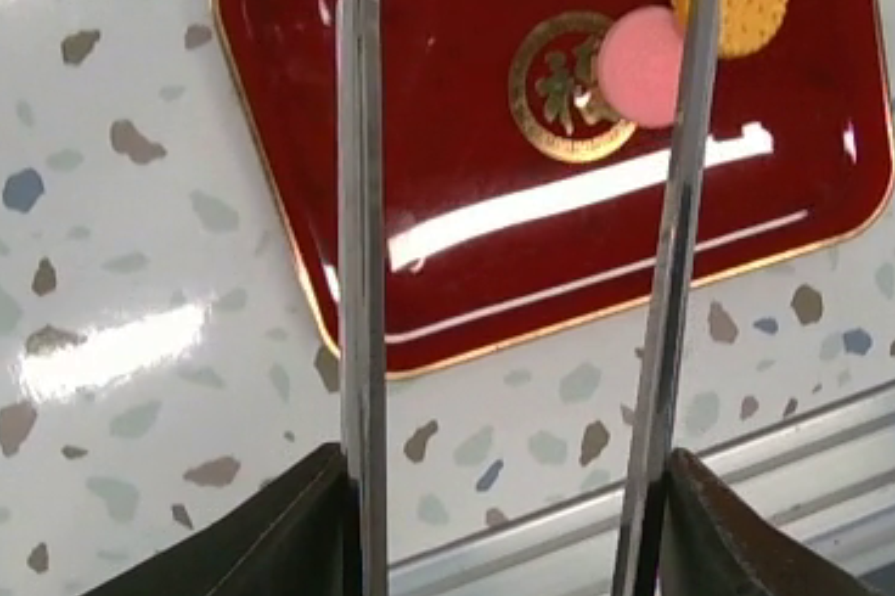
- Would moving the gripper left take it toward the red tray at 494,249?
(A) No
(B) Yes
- (B) Yes
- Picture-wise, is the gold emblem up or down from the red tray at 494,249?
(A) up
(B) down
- (A) up
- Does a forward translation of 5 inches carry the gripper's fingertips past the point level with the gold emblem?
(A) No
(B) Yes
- (A) No
